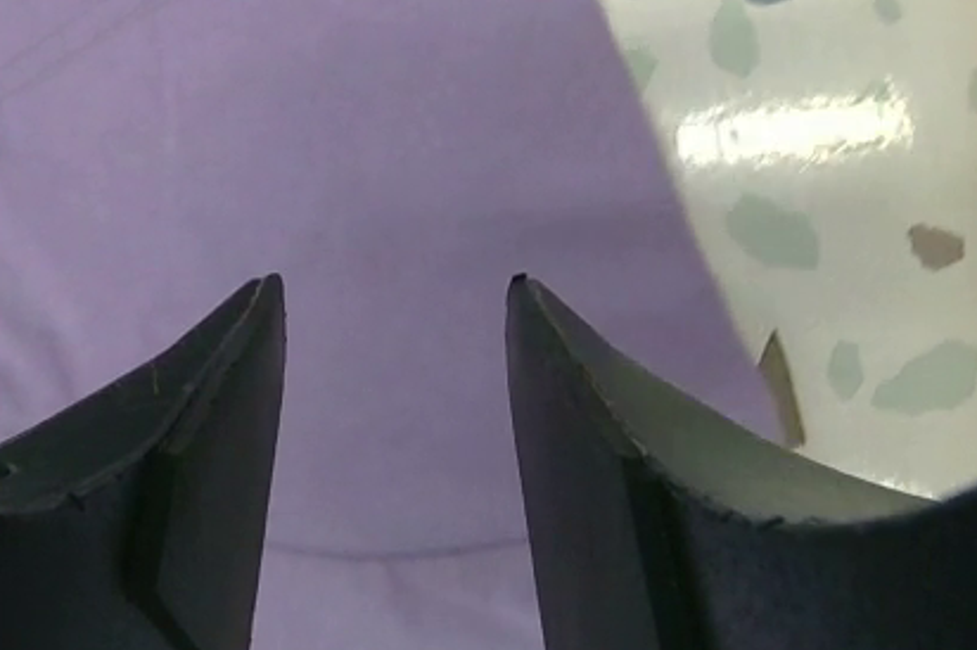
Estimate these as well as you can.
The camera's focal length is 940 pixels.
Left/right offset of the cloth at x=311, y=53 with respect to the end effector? Approximately 1.9 centimeters to the left.
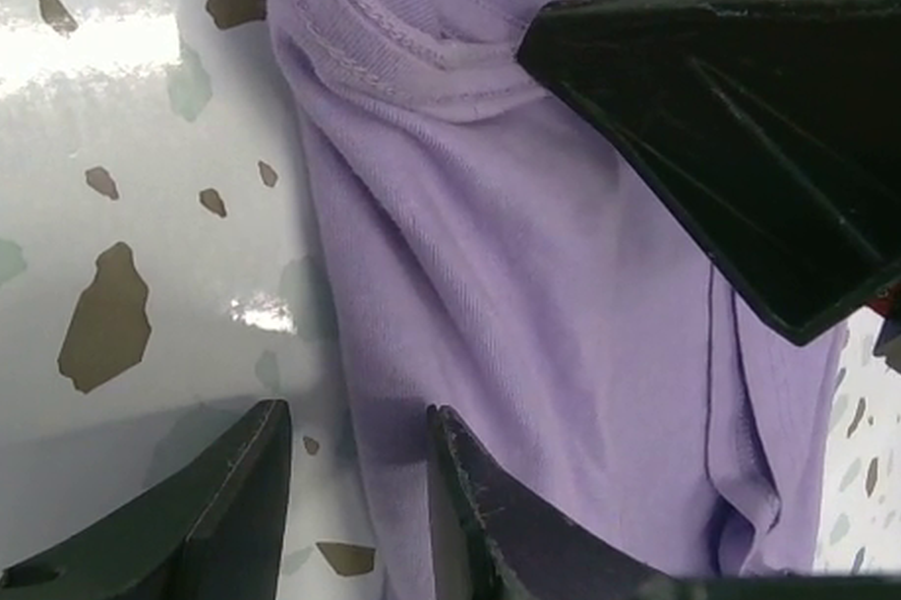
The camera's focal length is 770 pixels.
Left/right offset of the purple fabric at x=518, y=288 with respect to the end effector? Approximately 3.5 centimeters to the right.
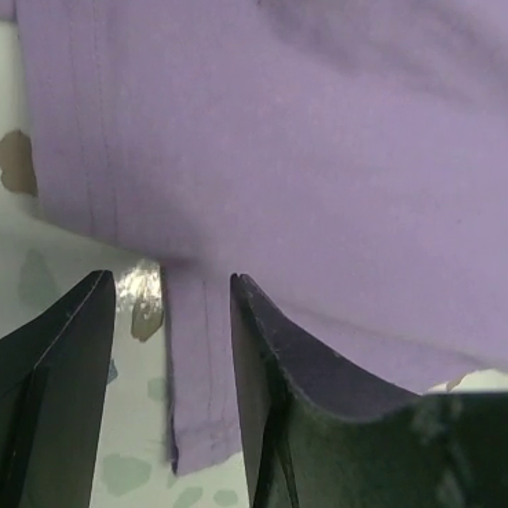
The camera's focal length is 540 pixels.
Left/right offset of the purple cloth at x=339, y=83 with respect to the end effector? Approximately 5.7 centimeters to the right.
